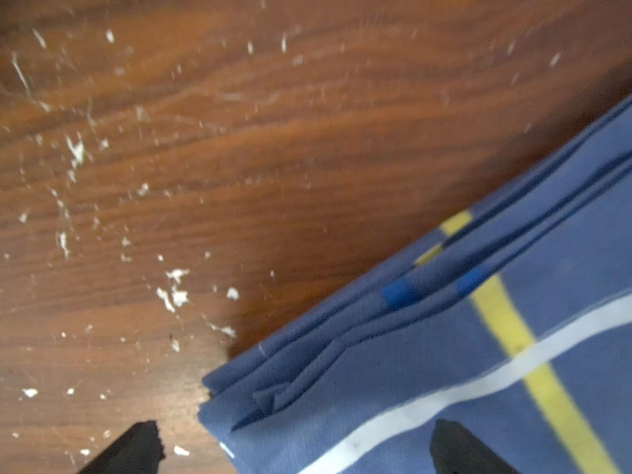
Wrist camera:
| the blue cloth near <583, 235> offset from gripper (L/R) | Right: 10.1 cm. |
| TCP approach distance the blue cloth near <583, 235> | 3.1 cm. |
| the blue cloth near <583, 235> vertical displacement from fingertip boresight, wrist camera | Up: 5.3 cm. |
